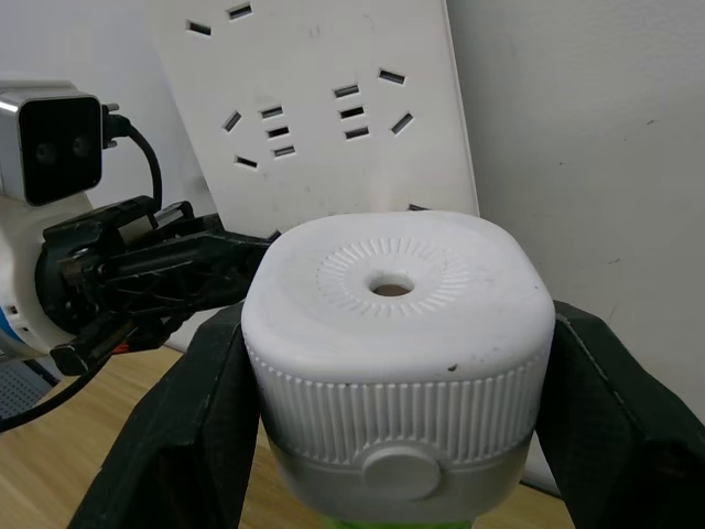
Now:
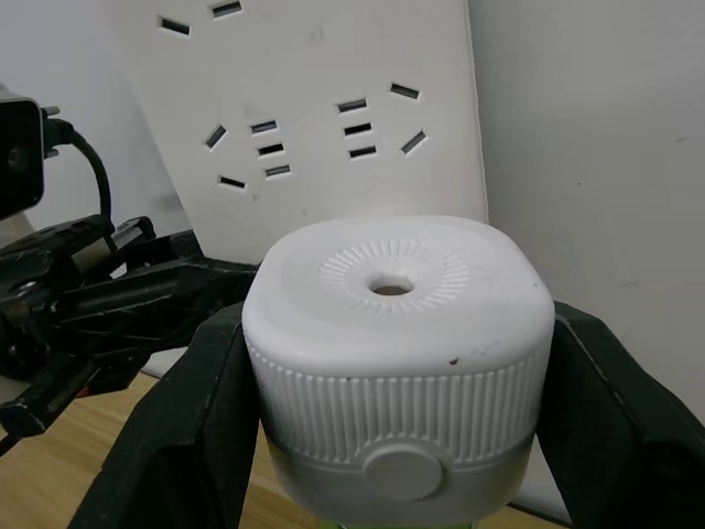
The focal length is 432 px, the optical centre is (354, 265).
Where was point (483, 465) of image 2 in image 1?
on the gripper
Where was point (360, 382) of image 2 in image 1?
moved
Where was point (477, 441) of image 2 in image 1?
on the gripper
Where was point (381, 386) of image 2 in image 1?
moved
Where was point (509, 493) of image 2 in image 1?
on the gripper
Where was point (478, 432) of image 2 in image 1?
on the gripper
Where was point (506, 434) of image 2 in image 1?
on the gripper
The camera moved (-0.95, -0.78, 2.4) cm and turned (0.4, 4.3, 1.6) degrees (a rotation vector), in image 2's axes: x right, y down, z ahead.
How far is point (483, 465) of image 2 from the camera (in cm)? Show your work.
Same point in image 1: it moves with the camera, so can't triangulate
Depth: about 7.1 cm
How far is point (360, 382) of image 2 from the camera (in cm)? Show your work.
Same point in image 1: it moved, so can't triangulate
Depth: about 6.3 cm
